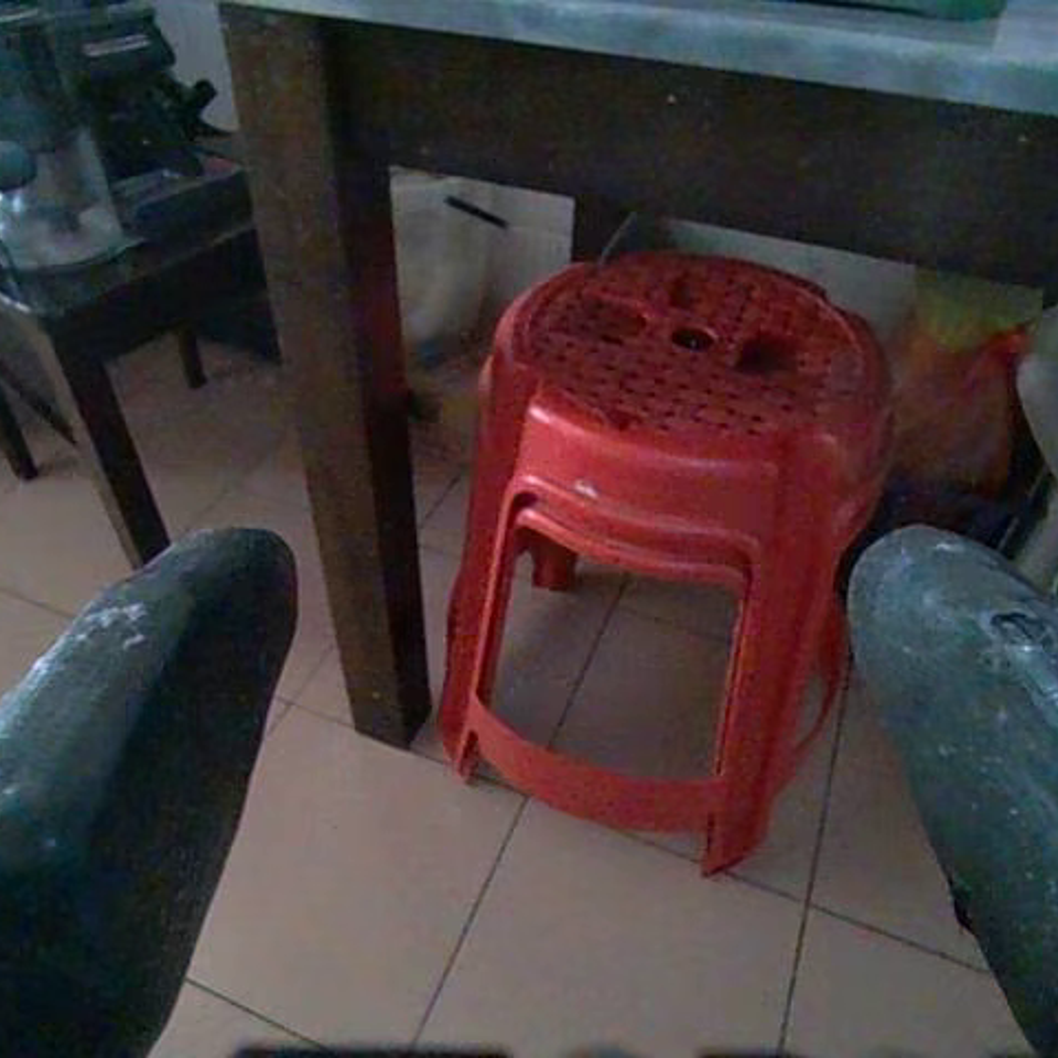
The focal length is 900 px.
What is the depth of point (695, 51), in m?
0.359
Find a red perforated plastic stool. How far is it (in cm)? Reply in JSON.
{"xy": [682, 419], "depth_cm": 57.7}
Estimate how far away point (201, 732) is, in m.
0.074
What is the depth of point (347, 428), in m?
0.631
